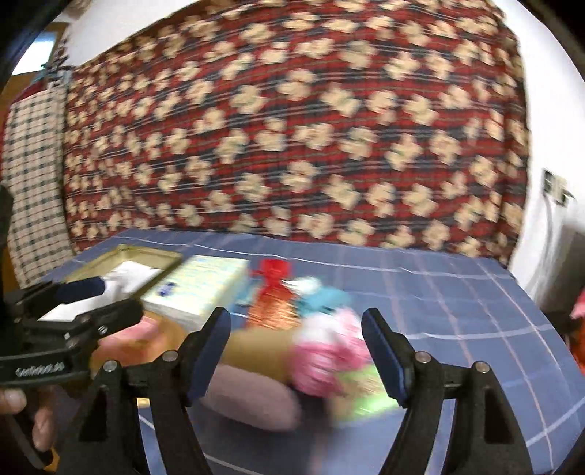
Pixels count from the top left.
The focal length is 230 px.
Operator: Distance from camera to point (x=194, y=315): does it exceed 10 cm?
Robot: Yes
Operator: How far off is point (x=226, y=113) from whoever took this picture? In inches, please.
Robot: The camera is 16.2 in from point (x=226, y=113).
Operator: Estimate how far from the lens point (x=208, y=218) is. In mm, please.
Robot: Estimated at 545 mm.
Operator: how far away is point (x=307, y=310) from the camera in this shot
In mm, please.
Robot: Depth: 217 mm.
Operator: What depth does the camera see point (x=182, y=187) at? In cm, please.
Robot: I'd say 51.2 cm.
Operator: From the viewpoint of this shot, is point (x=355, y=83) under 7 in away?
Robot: No
